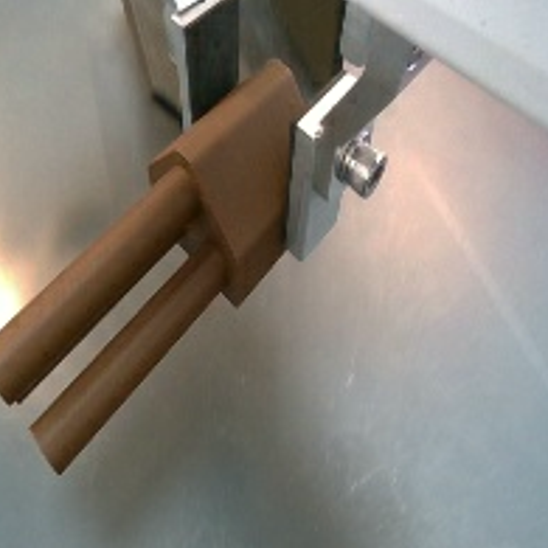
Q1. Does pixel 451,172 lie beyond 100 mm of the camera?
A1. yes

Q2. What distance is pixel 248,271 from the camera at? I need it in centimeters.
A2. I'd estimate 12.4 cm.

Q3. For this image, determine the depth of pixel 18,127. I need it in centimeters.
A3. Its depth is about 24.1 cm.

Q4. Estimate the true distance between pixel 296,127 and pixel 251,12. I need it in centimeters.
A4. About 20.9 cm, straight-line.

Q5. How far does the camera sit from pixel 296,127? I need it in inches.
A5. About 4.2 in.

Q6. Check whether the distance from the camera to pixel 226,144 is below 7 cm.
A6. no

